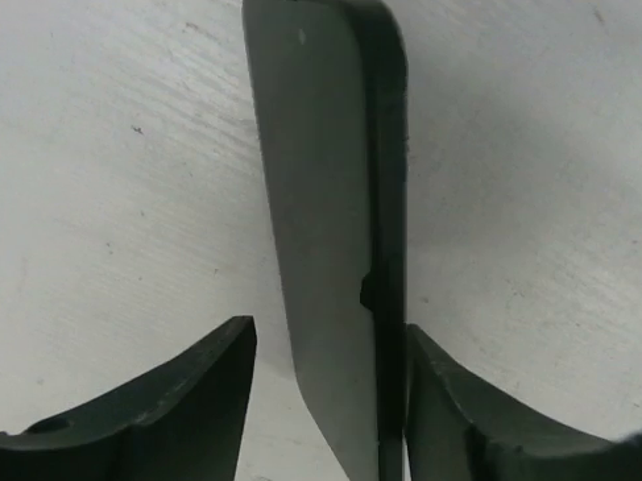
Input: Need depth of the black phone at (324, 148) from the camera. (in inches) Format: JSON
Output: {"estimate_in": 4.5}
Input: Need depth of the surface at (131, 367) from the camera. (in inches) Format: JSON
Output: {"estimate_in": 8.5}
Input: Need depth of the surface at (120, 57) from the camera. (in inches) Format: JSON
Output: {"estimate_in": 6.1}
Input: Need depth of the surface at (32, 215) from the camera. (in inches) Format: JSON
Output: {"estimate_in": 7.3}
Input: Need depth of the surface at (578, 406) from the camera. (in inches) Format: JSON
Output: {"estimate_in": 8.0}
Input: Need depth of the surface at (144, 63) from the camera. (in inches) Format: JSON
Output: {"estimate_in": 6.1}
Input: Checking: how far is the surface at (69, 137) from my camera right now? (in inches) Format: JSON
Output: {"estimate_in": 6.6}
